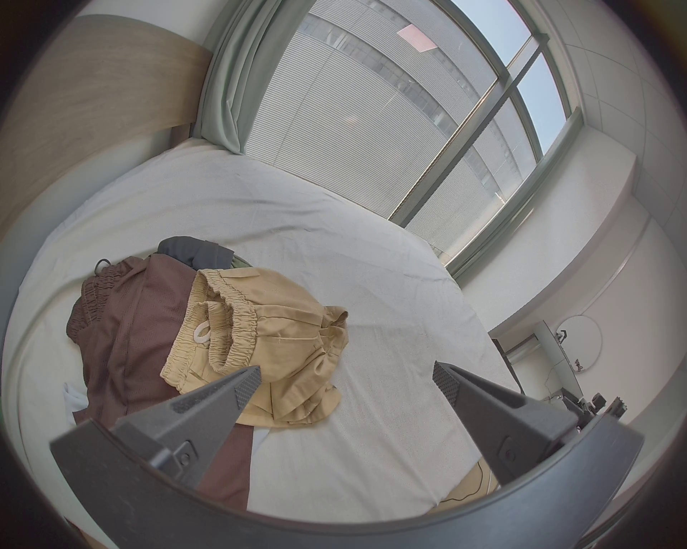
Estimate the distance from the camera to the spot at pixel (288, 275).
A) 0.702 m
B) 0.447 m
B
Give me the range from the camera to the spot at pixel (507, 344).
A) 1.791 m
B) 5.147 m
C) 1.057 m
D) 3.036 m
A
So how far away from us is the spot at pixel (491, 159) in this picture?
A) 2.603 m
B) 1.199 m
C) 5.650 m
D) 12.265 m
B
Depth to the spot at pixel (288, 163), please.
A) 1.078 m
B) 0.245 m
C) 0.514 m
A
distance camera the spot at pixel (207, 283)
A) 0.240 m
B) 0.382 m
A
